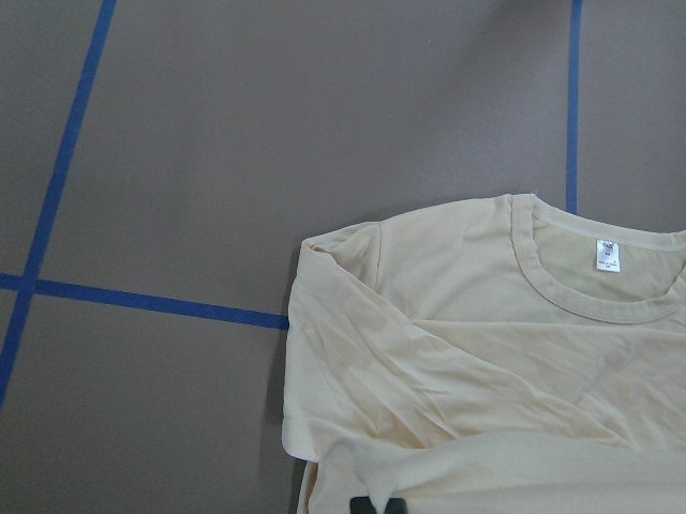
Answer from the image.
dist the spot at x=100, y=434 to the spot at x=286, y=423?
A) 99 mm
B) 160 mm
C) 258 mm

A)

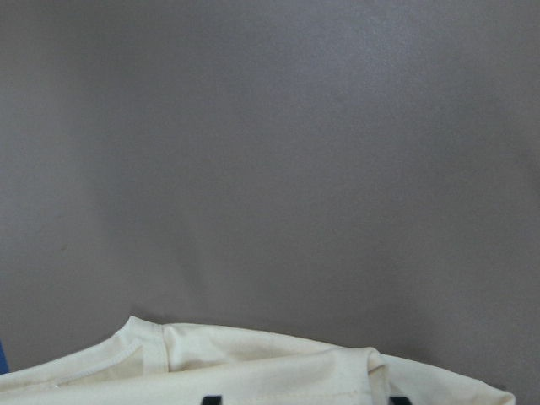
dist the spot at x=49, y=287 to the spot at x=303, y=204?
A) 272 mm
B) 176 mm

B)

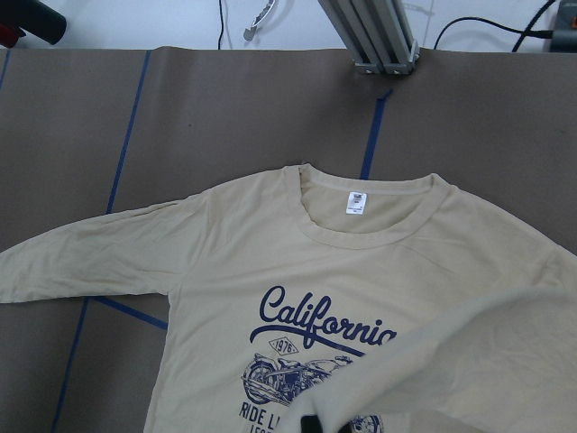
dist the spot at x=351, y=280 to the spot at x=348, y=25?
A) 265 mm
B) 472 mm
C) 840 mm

A)

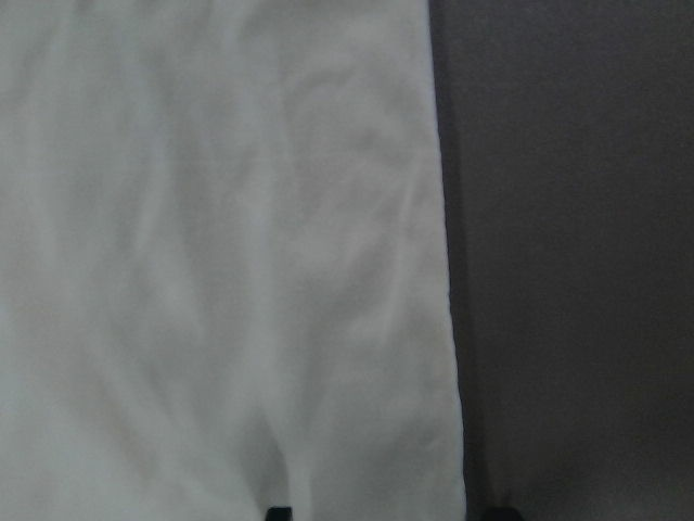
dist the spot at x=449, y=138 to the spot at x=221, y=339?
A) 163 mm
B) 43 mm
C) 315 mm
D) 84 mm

D)

